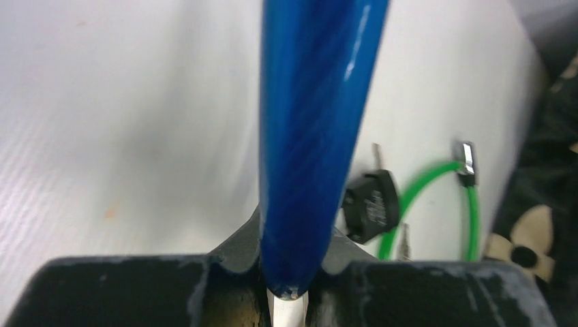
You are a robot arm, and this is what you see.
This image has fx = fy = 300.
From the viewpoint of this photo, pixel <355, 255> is 7.8 centimetres away.
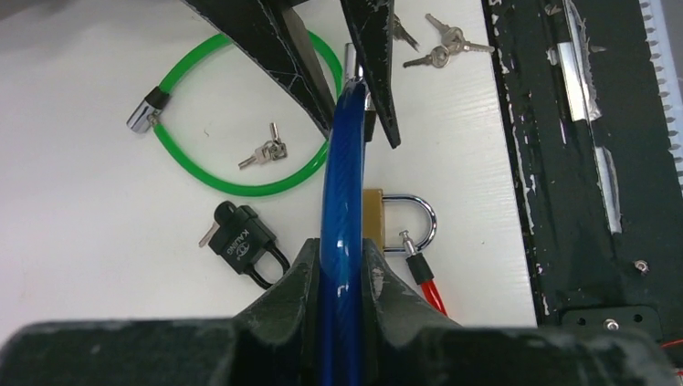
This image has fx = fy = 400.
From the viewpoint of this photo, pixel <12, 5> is 55.7 centimetres away.
